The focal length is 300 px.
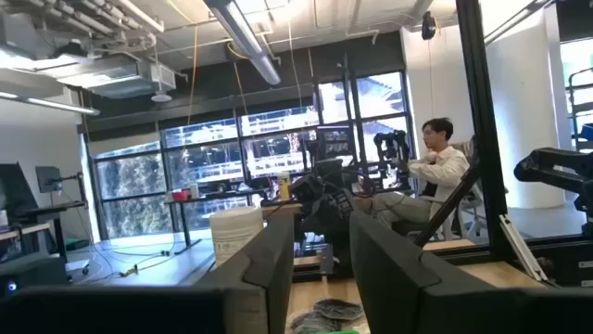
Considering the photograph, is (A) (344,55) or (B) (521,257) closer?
(B) (521,257)

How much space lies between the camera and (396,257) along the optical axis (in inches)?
2.79

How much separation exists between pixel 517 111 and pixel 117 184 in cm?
589.9

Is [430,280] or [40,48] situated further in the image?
[40,48]

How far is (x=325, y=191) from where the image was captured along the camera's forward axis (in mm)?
648

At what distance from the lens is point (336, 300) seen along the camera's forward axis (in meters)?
0.592

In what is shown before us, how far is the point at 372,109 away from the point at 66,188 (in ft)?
15.061

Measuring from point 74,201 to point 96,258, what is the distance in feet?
2.853

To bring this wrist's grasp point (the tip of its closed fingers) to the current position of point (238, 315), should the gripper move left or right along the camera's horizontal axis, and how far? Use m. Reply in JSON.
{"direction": "left", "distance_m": 0.018}

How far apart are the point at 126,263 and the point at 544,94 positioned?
5.668 meters

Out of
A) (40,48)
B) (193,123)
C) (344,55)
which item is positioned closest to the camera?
(40,48)

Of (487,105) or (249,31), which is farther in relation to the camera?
(249,31)

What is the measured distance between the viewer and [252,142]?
456.4cm

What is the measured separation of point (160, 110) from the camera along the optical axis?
4741mm

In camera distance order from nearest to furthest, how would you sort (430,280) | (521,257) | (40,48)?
(430,280) → (521,257) → (40,48)

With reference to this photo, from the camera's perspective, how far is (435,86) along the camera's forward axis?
13.248 ft

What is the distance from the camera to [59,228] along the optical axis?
381.3 cm

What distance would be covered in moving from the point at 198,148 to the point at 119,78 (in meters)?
1.422

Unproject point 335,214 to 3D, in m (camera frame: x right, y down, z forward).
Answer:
(0.069, 0.083, 0.558)

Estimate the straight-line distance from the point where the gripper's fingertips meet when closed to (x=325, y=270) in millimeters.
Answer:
662

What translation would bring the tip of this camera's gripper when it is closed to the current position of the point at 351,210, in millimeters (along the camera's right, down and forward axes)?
(87, 54, 440)

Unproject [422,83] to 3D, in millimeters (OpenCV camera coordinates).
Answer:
(1679, -1179, 4061)

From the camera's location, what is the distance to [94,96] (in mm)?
4854

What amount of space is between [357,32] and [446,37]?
1183mm

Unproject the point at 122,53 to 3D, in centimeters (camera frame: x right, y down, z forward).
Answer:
(-214.0, -141.8, 362.2)

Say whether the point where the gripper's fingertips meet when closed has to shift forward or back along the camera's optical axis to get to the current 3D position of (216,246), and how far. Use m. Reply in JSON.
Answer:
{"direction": "forward", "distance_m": 0.463}

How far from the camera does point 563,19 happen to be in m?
3.590
